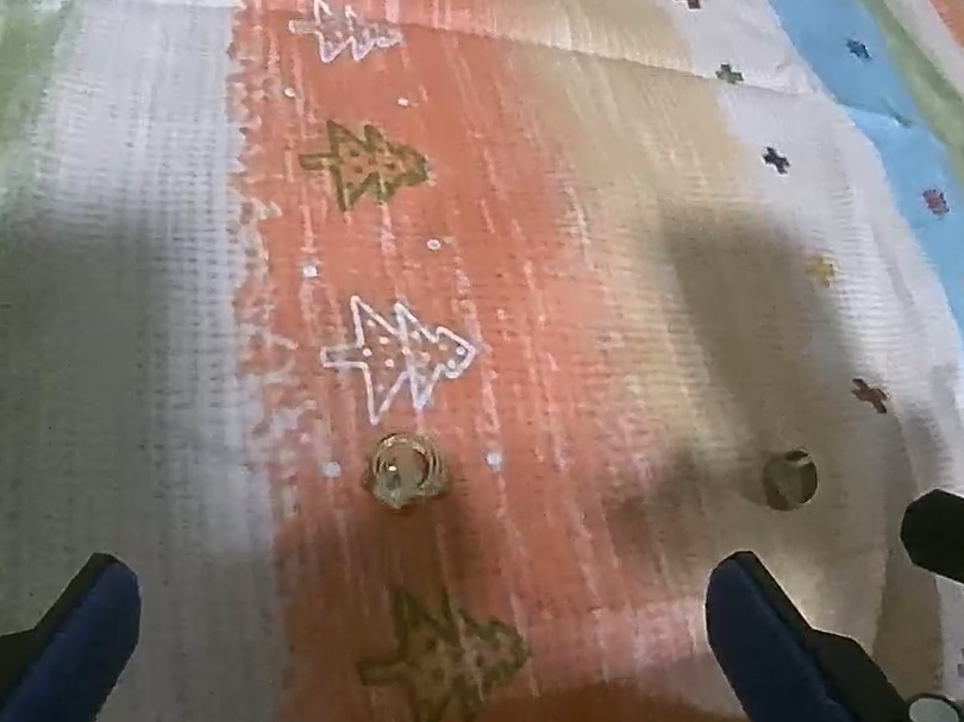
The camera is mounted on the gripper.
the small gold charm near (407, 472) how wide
Approximately 2.1 cm
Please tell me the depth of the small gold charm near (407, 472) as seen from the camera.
Approximately 18.8 cm
